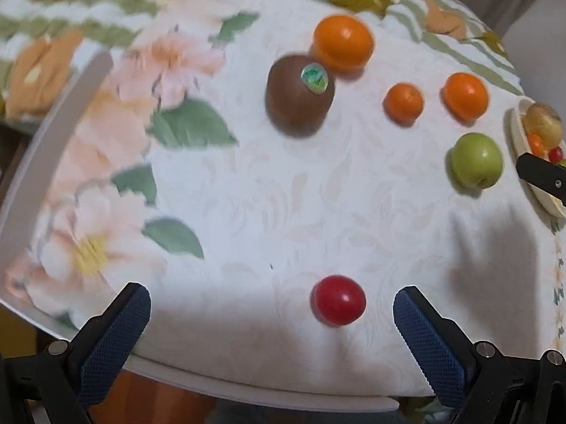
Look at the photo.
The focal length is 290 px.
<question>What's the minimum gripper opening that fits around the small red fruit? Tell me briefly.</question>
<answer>3.4 cm wide.</answer>
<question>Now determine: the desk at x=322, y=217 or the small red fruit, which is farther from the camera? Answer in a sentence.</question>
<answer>The desk is the farther one.</answer>
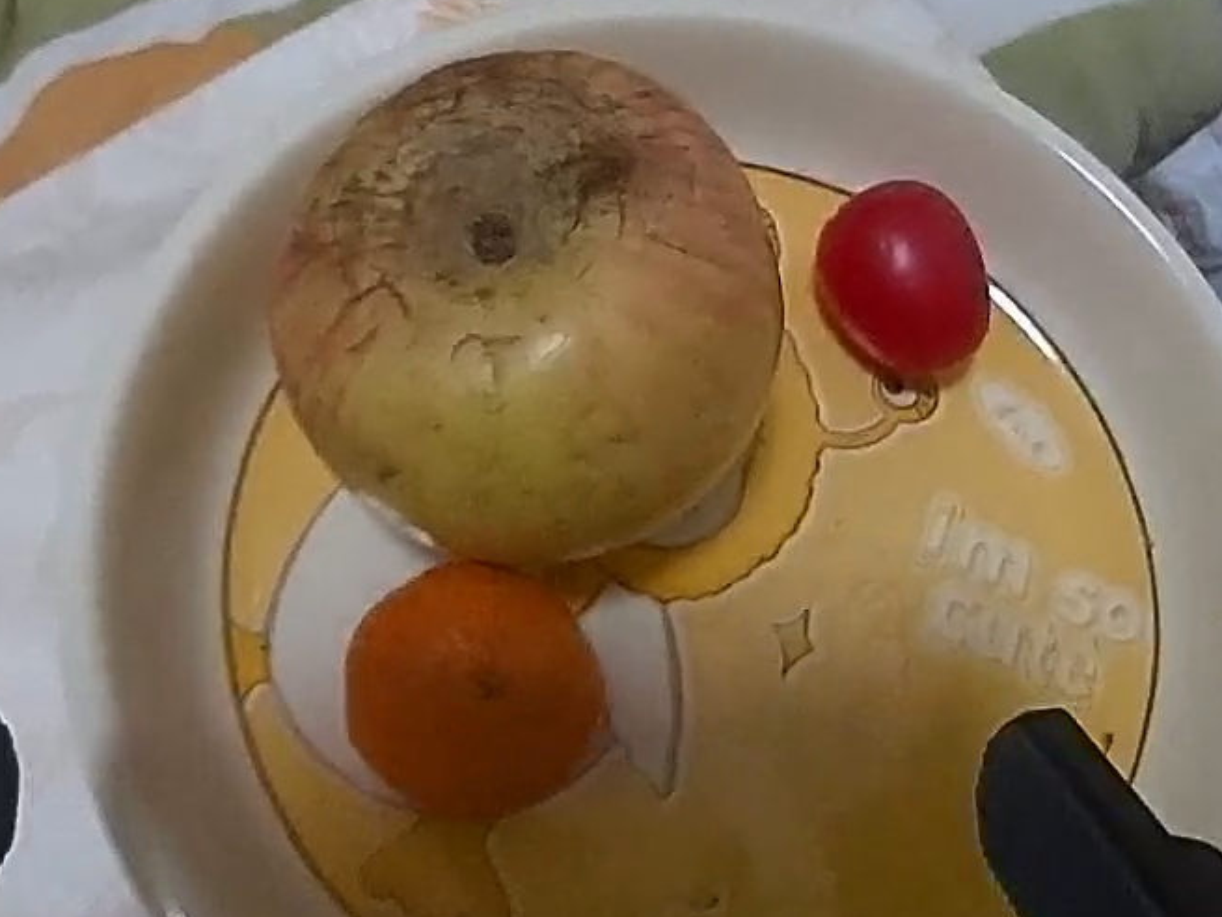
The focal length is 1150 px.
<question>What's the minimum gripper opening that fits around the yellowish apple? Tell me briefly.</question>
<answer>6.7 cm wide.</answer>
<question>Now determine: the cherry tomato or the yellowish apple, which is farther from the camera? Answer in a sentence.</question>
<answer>The cherry tomato is the farther one.</answer>
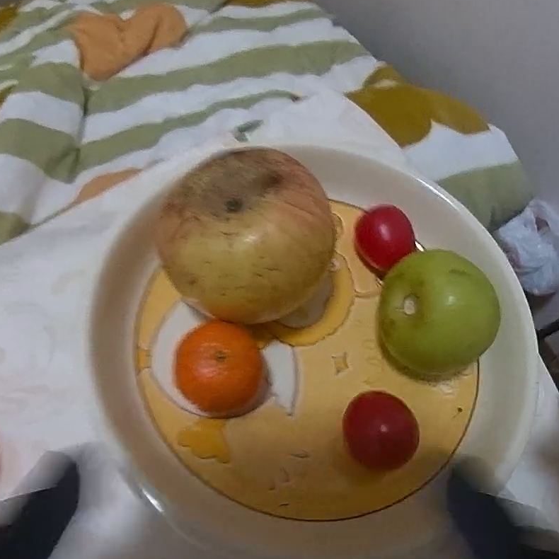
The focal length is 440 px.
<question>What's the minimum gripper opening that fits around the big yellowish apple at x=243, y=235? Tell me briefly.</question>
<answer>6.7 cm wide.</answer>
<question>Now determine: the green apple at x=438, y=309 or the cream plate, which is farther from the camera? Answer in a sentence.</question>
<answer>The cream plate is the farther one.</answer>
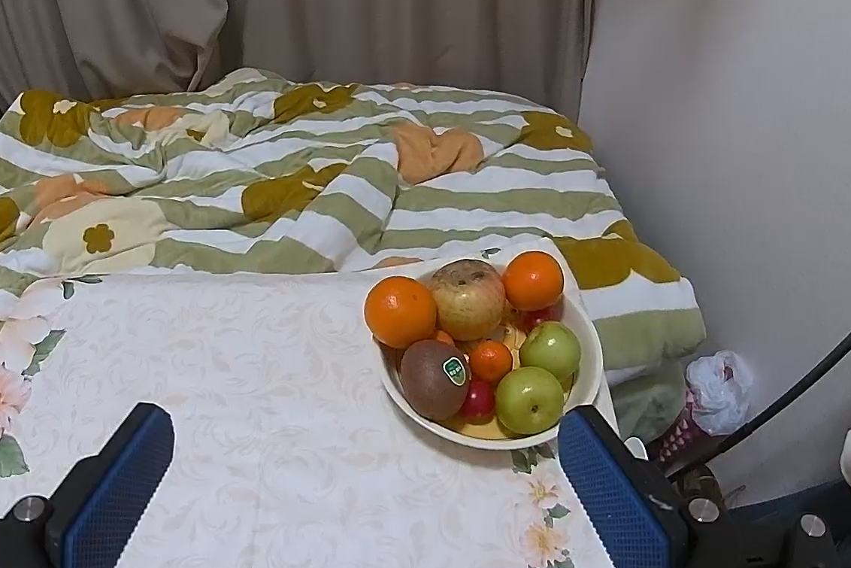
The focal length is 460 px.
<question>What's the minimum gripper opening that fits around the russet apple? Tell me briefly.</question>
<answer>5.9 cm wide.</answer>
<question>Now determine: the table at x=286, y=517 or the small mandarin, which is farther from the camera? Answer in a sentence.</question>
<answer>The small mandarin is the farther one.</answer>
